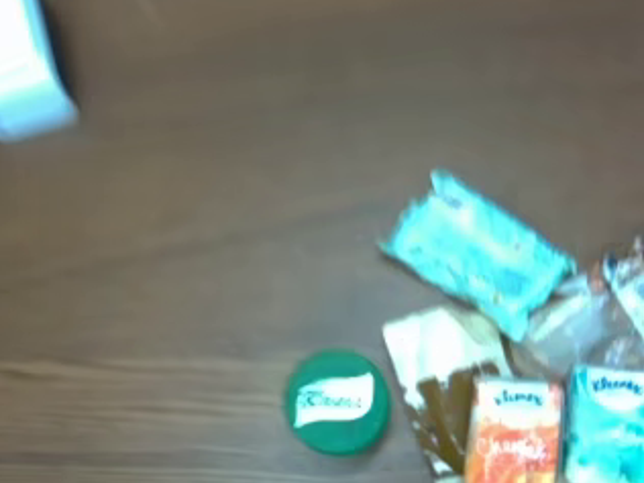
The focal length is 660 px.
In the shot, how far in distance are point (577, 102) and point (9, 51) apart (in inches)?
17.93

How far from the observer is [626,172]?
52.0 centimetres

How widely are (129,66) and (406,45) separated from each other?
24.4 cm

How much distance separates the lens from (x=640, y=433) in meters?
0.413

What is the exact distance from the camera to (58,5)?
619 mm

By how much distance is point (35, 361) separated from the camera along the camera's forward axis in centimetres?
51.6

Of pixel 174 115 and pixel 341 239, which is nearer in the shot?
pixel 341 239

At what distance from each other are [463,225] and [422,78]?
138 mm

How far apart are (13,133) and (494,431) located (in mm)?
467

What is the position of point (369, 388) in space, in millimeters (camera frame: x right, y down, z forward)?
(28, 90, 405)

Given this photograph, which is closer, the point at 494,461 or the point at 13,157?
the point at 494,461

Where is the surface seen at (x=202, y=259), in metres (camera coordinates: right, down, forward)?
(-0.097, 0.015, 0.529)

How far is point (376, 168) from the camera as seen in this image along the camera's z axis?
53.9 centimetres

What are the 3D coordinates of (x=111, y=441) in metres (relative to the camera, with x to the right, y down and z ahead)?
(-0.164, 0.155, 0.491)

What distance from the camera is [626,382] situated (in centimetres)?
42.2

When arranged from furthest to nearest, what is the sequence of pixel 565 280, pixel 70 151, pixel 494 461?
1. pixel 70 151
2. pixel 565 280
3. pixel 494 461

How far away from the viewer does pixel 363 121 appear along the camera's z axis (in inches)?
21.76

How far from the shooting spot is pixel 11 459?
493 millimetres

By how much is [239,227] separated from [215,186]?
0.042 m

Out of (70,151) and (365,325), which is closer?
(365,325)

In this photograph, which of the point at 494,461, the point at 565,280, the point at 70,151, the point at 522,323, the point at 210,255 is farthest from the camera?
the point at 70,151

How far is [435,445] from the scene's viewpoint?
46.9 centimetres

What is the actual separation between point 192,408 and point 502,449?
0.224 meters
